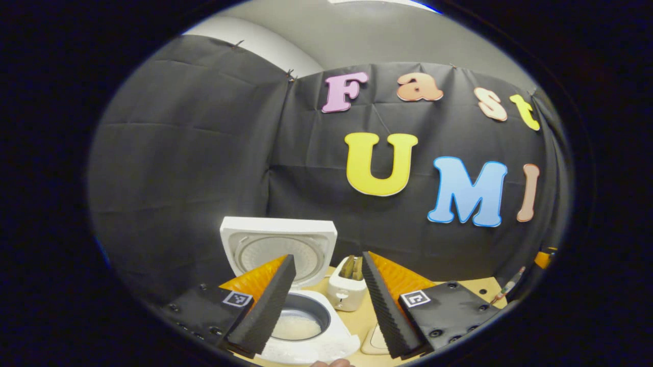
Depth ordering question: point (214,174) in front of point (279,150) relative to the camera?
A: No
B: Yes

B

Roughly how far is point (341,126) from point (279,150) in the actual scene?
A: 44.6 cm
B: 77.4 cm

A

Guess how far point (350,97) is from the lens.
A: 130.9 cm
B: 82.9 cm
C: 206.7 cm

B

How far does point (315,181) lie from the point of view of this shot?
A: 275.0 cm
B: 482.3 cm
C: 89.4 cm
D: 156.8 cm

C

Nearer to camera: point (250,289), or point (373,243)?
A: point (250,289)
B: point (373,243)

A

